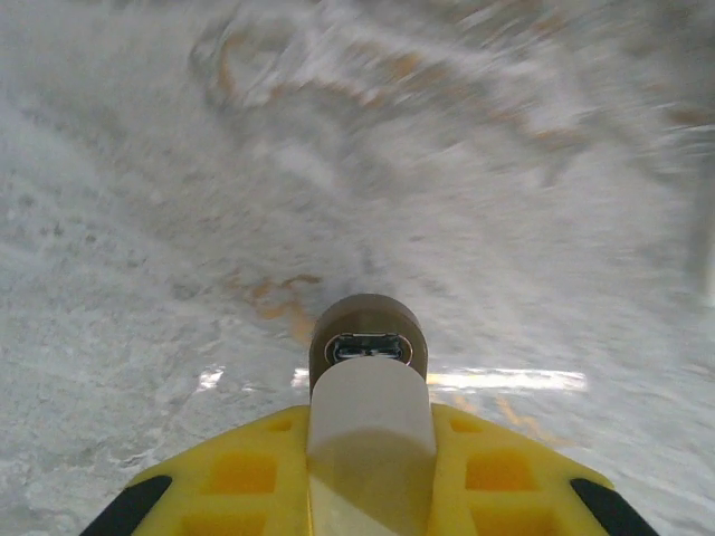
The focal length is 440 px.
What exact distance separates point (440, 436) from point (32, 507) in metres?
0.140

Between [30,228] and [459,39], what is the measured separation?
12.3 cm

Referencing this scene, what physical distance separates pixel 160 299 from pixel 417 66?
9.4 cm

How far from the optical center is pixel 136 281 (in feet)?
0.397

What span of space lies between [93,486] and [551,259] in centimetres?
15.8

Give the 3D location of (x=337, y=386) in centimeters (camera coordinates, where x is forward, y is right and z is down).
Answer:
(7.2, -0.4, 1.9)

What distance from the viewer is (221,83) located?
110 mm

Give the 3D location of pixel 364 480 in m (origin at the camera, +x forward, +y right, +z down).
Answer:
(0.067, 0.000, 0.033)

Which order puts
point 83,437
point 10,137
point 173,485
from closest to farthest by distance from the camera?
1. point 173,485
2. point 10,137
3. point 83,437

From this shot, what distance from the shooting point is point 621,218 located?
12.8 cm

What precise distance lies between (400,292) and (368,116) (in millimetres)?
50

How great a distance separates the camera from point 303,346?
13.0 centimetres

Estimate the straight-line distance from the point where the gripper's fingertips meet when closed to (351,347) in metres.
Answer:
0.018

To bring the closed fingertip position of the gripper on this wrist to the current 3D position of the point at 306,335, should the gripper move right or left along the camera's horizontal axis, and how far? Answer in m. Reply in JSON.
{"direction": "left", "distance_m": 0.018}

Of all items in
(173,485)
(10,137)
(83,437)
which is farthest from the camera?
(83,437)

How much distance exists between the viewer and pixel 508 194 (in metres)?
0.124

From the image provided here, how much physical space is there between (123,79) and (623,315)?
0.157 m

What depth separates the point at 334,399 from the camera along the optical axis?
0.070 metres

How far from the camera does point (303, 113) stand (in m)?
0.113

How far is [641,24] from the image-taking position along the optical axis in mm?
115

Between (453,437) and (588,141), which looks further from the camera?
(588,141)

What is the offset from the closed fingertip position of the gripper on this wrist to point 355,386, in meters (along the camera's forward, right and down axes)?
(-0.022, -0.002, -0.016)

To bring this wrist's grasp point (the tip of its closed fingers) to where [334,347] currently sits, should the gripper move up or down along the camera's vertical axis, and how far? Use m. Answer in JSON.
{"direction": "up", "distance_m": 0.017}

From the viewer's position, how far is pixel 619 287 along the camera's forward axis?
13.4cm

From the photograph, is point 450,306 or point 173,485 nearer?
point 173,485

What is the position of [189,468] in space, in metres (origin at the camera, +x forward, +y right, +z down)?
(0.065, -0.026, 0.030)

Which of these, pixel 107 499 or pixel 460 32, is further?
pixel 107 499
